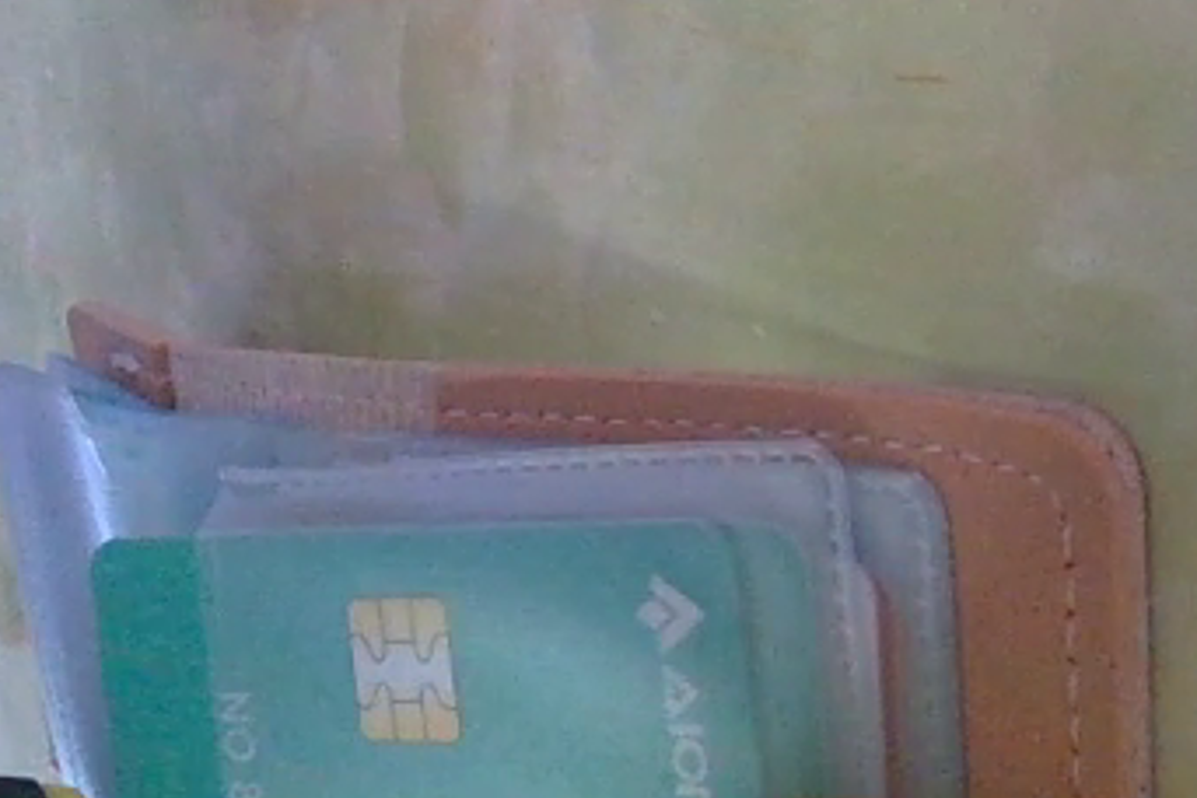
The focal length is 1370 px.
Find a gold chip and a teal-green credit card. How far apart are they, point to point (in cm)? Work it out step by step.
Gold chip: at (407, 673), depth ≈ 10.2 cm
Teal-green credit card: at (502, 708), depth ≈ 10.0 cm
Gap across the image ≈ 0.8 cm
Depth gap = 10.2 − 10.0 = 0.2 cm
Straight-line distance = √(gap across the image² + depth gap²) = √(0.8² + 0.2²) = 0.8 cm
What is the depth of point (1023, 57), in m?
0.080
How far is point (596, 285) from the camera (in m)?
0.117
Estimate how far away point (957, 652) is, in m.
0.088
